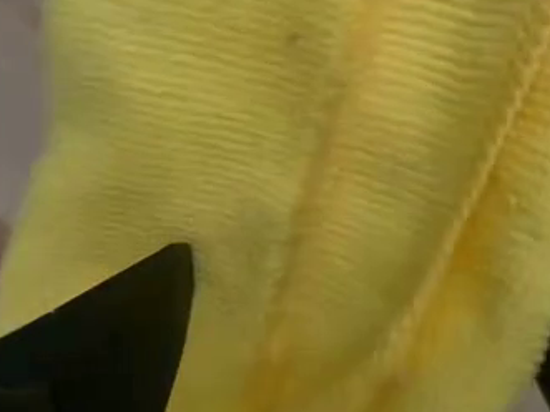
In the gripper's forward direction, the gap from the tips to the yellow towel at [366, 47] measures 0.010 m.
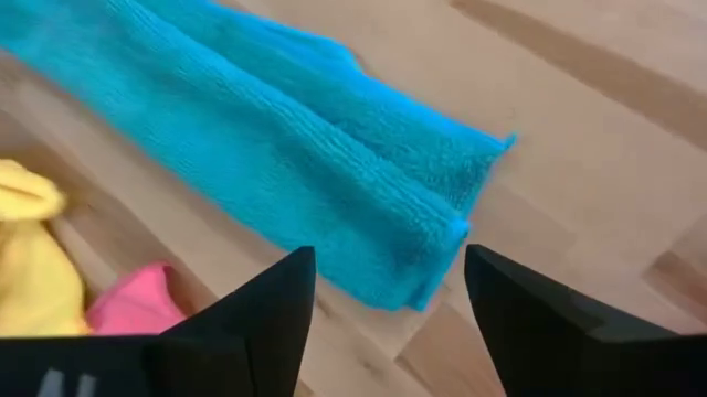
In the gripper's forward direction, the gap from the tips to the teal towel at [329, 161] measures 0.056 m.
